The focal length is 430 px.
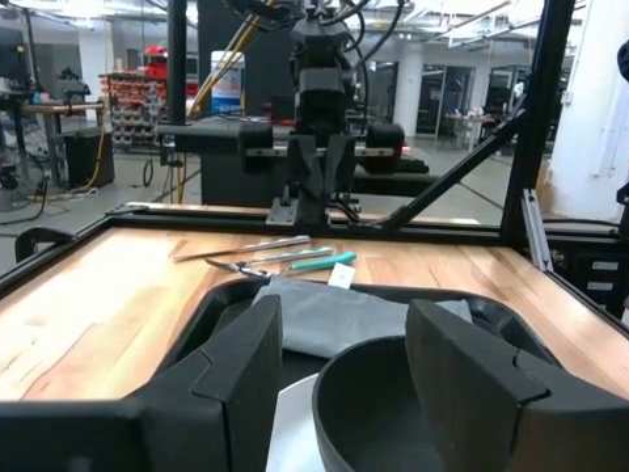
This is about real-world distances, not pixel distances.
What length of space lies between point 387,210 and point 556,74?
0.395 metres

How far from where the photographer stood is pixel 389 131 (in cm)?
53.7

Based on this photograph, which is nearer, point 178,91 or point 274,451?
point 274,451

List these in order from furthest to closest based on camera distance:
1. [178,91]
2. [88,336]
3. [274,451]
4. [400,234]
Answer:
[178,91] → [400,234] → [88,336] → [274,451]

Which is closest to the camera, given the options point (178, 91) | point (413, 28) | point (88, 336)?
point (88, 336)

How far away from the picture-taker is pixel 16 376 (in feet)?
1.221

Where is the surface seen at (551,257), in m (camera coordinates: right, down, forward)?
(0.392, 0.036, 0.707)

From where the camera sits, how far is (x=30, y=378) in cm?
37.2

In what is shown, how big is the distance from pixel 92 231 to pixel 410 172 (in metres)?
0.754

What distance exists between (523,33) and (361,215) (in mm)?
4565

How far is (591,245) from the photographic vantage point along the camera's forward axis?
757mm

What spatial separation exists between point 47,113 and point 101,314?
3.791 meters

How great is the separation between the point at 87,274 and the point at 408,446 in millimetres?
475

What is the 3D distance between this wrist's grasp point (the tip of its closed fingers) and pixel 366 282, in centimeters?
50.5

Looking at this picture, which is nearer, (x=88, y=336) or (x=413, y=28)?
(x=88, y=336)

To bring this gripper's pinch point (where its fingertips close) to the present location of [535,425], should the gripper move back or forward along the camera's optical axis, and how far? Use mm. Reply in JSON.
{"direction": "back", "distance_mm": 54}

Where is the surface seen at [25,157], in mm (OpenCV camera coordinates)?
(-2412, -650, 3469)

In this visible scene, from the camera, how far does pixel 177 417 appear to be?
0.042 m

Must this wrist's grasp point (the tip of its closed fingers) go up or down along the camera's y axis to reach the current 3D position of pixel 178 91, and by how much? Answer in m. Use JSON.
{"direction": "up", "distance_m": 0.404}

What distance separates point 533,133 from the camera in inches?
28.19

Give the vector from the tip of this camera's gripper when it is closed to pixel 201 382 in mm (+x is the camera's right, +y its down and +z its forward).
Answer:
(-25, 1, -47)

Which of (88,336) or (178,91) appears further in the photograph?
(178,91)

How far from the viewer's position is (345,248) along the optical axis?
0.732 m

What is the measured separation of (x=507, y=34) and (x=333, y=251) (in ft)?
15.412

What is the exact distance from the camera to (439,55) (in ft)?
14.773

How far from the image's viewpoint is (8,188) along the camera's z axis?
11.051 feet

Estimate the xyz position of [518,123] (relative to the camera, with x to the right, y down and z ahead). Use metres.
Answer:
(0.344, -0.189, 0.721)
